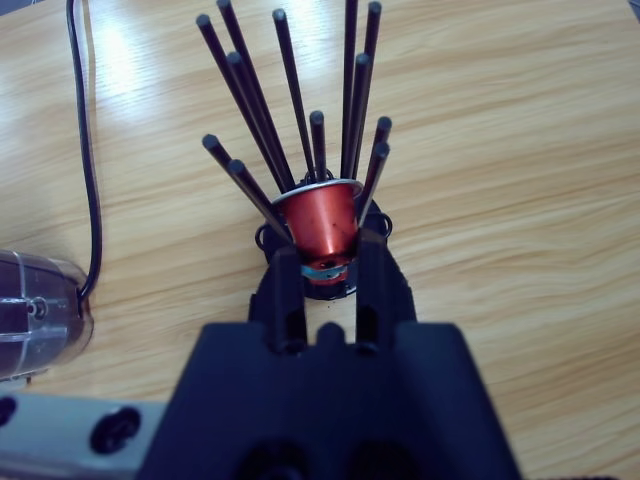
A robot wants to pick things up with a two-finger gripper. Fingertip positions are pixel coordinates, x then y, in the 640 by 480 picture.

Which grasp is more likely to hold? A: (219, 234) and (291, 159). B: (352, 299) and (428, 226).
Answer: A

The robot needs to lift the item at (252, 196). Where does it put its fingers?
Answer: [[223, 222], [285, 168]]

